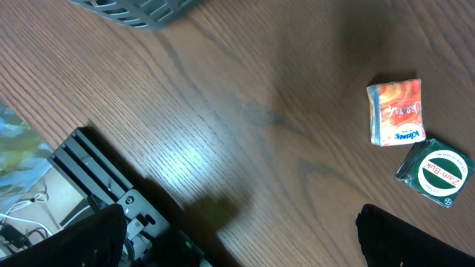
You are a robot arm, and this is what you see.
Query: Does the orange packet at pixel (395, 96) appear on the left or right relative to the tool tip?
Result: right
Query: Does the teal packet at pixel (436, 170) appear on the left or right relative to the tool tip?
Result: right
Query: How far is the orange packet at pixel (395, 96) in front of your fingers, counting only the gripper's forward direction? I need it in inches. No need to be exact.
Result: roughly 8in
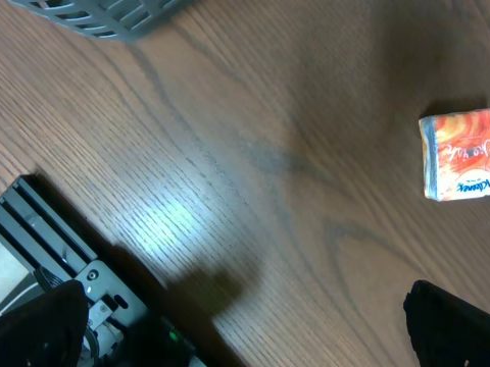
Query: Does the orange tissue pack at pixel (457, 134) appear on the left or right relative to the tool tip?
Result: right
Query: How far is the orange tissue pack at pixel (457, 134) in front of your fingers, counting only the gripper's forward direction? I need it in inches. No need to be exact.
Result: roughly 8in
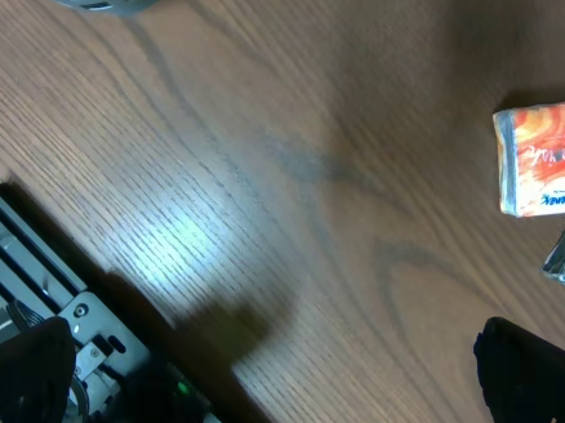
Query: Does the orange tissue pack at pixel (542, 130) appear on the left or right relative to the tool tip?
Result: right
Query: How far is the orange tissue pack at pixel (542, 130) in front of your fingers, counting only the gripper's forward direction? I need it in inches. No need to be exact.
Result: roughly 8in
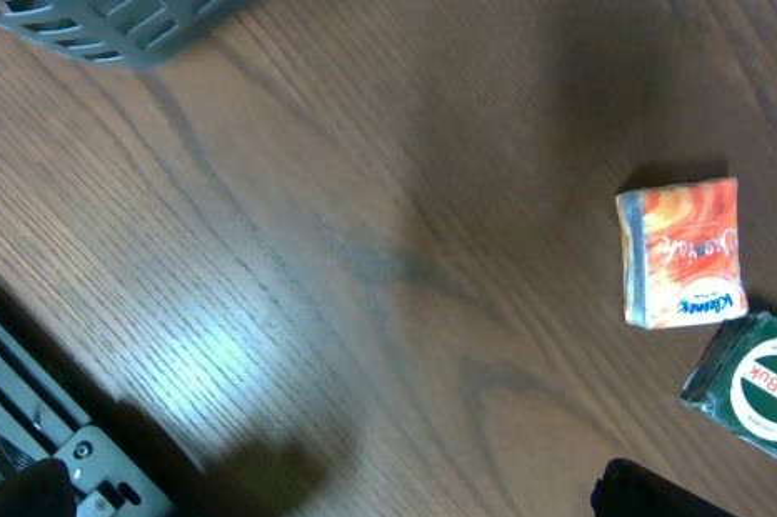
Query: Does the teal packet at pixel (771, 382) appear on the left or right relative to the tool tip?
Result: right
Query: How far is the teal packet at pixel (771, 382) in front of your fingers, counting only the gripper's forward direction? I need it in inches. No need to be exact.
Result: roughly 6in
